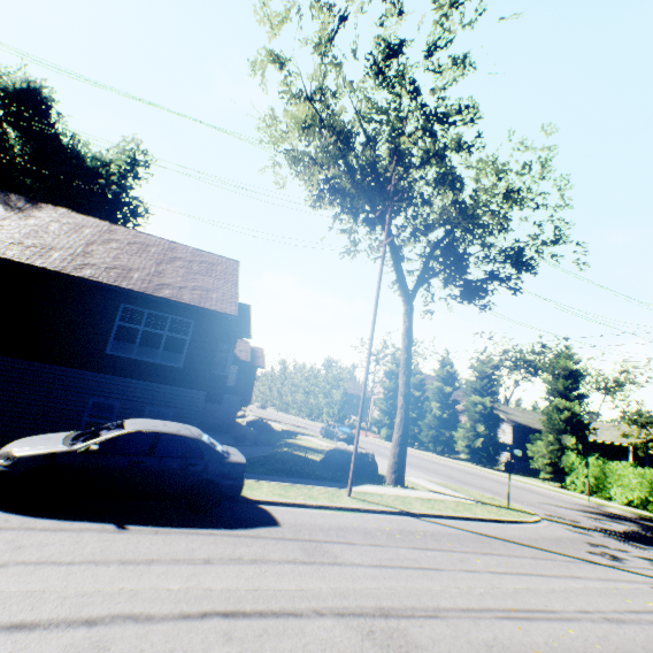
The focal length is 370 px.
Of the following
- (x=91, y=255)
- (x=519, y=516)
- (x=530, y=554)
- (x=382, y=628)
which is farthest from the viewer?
(x=91, y=255)

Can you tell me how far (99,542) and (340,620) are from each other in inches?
155

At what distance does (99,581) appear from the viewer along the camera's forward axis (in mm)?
4842

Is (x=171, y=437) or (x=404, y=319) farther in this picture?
(x=404, y=319)

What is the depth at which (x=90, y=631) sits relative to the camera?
12.8ft

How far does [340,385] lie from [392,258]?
172 feet

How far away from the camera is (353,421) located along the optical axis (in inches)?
3042

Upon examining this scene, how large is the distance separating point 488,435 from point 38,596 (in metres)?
37.9

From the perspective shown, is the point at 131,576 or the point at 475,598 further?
the point at 475,598

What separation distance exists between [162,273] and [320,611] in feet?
51.3

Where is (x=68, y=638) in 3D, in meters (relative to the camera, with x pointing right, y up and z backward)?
(-2.56, -3.10, -3.74)

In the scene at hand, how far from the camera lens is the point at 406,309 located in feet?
59.3

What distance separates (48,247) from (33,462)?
38.8 ft

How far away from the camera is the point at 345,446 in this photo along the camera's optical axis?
18689 millimetres

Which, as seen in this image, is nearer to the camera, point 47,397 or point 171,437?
point 171,437

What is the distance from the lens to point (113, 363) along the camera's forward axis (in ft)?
47.7

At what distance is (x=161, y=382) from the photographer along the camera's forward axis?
15.1 m

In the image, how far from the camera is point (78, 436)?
7987 mm

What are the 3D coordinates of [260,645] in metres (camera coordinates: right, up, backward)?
(-0.72, -3.52, -4.15)

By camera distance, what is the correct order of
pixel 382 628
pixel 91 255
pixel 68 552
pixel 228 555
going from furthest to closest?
1. pixel 91 255
2. pixel 228 555
3. pixel 68 552
4. pixel 382 628

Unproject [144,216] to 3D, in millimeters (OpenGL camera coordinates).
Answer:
(-19579, 11835, -39362)

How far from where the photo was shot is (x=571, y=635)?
5.65m

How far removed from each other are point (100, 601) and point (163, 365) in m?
11.7
